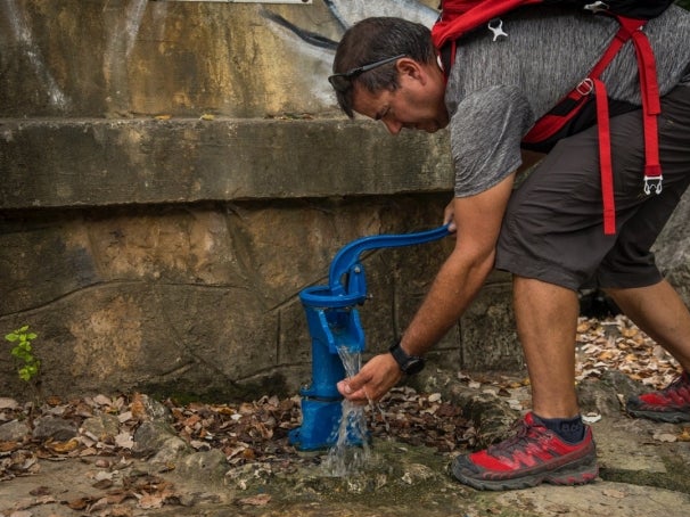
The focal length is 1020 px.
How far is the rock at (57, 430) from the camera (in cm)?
340.8
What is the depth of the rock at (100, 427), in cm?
345.9
